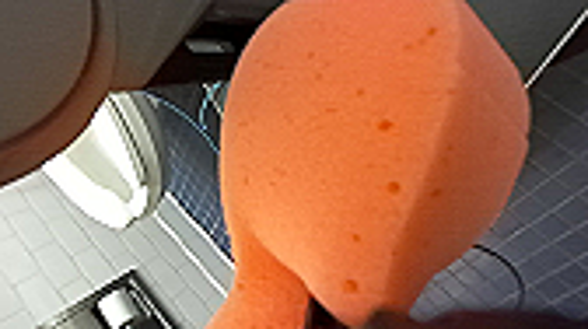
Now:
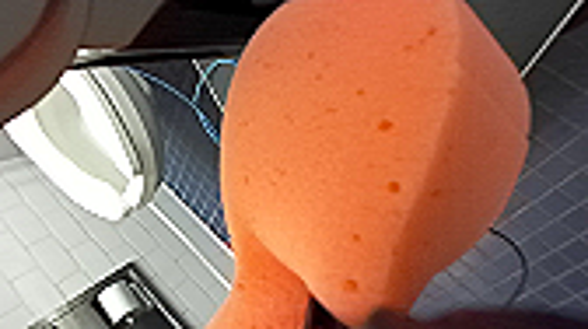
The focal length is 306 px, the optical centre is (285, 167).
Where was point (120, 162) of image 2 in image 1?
[127, 173]
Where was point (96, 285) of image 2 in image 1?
[96, 292]
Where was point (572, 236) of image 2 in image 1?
[568, 260]
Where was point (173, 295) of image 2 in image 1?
[173, 306]
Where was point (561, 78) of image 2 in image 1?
[556, 105]
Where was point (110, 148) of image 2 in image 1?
[117, 159]
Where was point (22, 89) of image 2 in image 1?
[58, 139]
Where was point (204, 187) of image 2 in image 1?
[208, 198]
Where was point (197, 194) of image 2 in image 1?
[201, 204]
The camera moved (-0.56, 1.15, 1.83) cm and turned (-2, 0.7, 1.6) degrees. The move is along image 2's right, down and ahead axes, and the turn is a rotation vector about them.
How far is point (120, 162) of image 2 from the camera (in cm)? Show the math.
In image 1: (127, 173)
Lens distortion: small
With the camera's turn undone = (127, 173) rotated by (2, -0.7, -1.6) degrees = (122, 167)
Disparity in y = 167 - 162 = 5 px, too small to triangulate
Estimated depth ≈ 81.8 cm
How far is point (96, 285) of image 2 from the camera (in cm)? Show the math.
In image 1: (96, 292)
Lens distortion: small
With the camera's turn undone = (96, 292) rotated by (2, -0.7, -1.6) degrees = (97, 286)
Disparity in x = 97 - 96 = 1 px, too small to triangulate
Estimated depth ≈ 103.9 cm
